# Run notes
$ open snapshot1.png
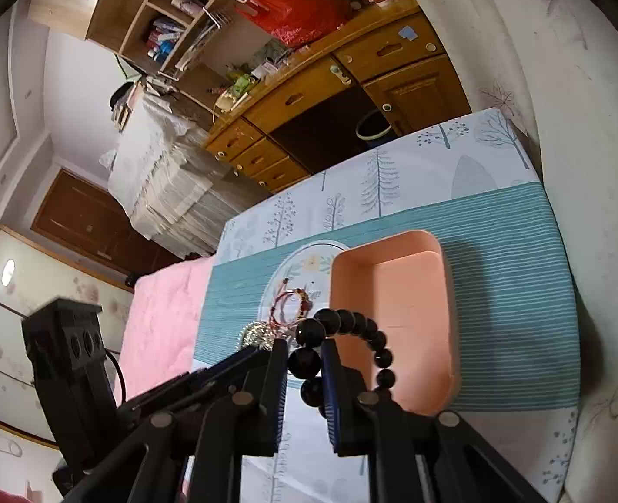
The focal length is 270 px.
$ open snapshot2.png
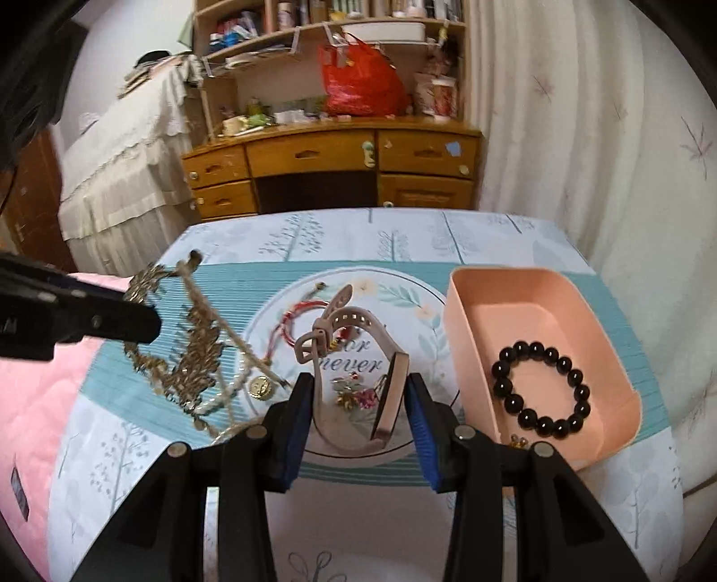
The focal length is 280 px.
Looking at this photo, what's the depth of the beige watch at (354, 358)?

0.218 m

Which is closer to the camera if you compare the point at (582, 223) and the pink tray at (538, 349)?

the pink tray at (538, 349)

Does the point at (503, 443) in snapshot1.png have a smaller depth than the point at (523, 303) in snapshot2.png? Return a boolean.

true

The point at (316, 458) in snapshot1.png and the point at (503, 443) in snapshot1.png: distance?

0.212 m

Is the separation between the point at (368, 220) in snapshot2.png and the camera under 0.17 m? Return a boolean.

false

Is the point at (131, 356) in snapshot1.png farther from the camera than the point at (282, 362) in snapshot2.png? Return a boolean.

true

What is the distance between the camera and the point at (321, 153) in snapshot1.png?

1.361 m

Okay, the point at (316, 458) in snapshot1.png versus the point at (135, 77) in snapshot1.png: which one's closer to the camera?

the point at (316, 458) in snapshot1.png

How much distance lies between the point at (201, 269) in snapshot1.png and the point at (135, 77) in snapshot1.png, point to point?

1.339 m

